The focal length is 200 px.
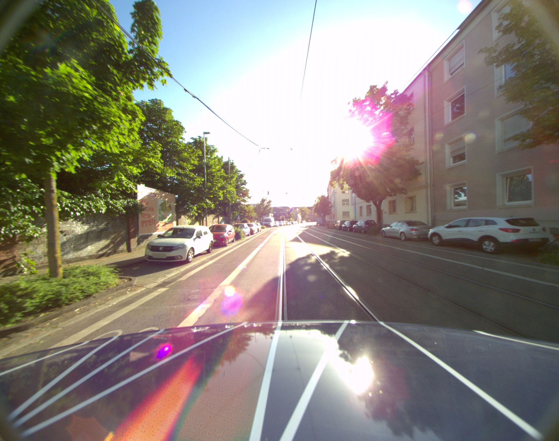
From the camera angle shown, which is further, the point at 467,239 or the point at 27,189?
the point at 467,239

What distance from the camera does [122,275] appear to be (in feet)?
21.9

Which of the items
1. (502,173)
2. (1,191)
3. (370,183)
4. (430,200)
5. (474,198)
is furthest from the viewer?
(370,183)

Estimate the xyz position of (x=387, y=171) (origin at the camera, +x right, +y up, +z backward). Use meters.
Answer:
(9.07, 4.38, -16.68)

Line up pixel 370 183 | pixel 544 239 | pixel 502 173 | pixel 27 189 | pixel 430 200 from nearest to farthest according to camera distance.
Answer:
pixel 27 189 → pixel 544 239 → pixel 502 173 → pixel 430 200 → pixel 370 183

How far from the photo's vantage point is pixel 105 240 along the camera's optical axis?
27.8 ft

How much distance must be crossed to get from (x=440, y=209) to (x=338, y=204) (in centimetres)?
3627

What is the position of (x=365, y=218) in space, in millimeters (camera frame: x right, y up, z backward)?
(12639, 646, -29120)

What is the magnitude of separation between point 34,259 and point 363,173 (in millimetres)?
20891

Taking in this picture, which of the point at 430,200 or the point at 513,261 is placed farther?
the point at 430,200

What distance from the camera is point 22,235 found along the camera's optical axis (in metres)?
5.63

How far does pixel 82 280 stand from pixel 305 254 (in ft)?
25.9

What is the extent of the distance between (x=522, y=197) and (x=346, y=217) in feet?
134

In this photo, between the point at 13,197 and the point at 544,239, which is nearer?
the point at 13,197

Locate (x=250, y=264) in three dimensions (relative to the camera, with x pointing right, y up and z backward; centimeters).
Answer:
(-121, -168, -785)

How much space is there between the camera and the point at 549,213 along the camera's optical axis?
904 centimetres

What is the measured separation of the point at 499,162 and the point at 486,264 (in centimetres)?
793

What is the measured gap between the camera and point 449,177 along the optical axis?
14442 mm

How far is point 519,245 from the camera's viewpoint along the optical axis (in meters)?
7.54

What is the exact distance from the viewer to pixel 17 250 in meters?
5.69

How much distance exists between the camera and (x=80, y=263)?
744cm

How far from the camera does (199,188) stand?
560 inches

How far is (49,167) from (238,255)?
7.25m
